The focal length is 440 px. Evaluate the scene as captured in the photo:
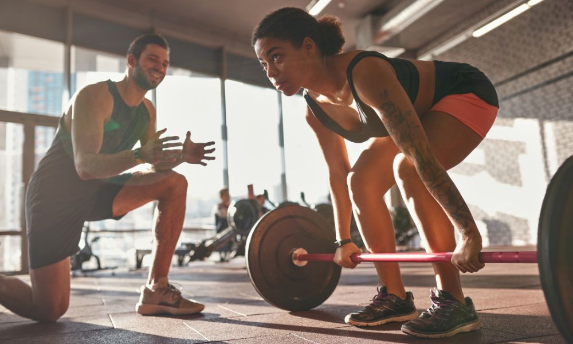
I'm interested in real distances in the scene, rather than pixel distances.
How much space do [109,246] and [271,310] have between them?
4.98m

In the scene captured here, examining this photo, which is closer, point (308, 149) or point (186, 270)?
point (186, 270)

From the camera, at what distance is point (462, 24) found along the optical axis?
313 inches

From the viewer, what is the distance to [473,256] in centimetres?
97

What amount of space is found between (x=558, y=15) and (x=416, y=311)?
6.70 m

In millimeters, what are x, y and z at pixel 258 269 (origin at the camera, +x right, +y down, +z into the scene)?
(-111, 383, 1739)

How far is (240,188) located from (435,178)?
21.1 feet

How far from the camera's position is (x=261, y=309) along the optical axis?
1.90 metres

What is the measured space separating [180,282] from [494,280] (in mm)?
2306

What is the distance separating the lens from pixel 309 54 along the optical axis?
1.38 metres

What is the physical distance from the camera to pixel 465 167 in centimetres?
834

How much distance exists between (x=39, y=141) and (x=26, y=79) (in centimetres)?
97

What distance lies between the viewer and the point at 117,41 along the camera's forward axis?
6.79 metres

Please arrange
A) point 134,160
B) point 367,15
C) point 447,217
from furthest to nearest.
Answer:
point 367,15
point 134,160
point 447,217

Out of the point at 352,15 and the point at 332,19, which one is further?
the point at 352,15

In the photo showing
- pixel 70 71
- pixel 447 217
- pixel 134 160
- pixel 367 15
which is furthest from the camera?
pixel 367 15

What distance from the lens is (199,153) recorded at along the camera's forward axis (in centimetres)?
162

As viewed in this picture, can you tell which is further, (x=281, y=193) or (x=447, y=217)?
(x=281, y=193)

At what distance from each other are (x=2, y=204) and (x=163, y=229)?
174 inches

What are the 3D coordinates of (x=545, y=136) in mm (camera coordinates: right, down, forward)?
(4053, -551, 6934)

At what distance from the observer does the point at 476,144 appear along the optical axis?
53.6 inches

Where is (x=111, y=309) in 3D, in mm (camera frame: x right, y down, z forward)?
(-830, 651, 2104)

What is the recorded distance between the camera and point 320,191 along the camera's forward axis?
27.8 feet
